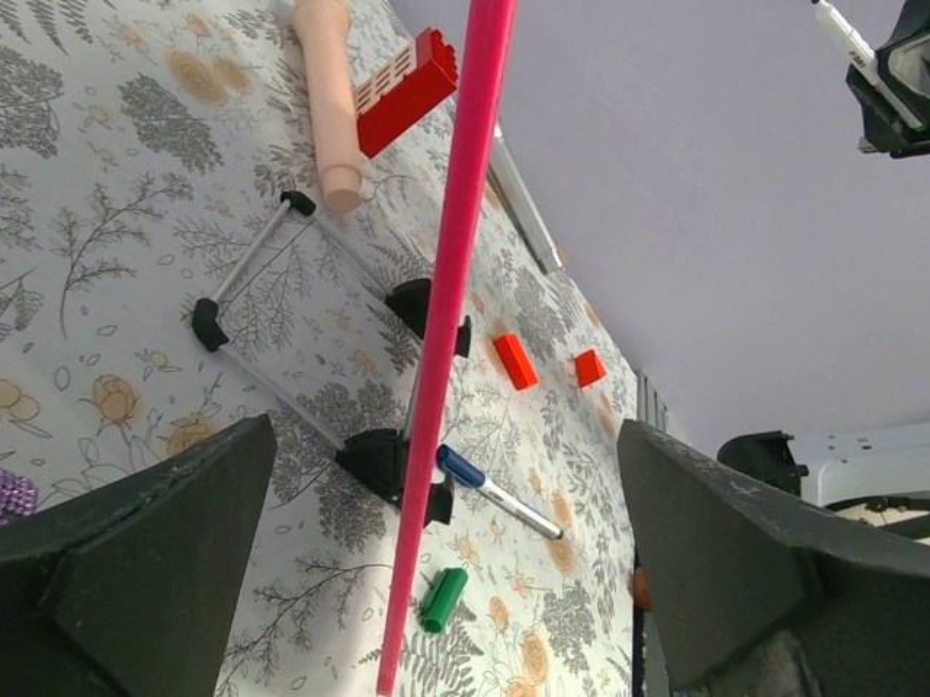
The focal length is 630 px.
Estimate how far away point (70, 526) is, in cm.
8.1
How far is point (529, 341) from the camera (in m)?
0.638
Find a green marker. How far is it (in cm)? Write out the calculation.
Position in the image: (441, 601)
Opposite edges: (426, 631), (457, 568)
Span in pixels = sqrt((457 - 426)^2 + (631 - 568)^2) = 70 px
Real span ≈ 3.9 cm
Distance from the camera = focal length * real span / span in pixels = 630 * 3.9 / 70 = 35.1 cm
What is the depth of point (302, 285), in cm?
37.3
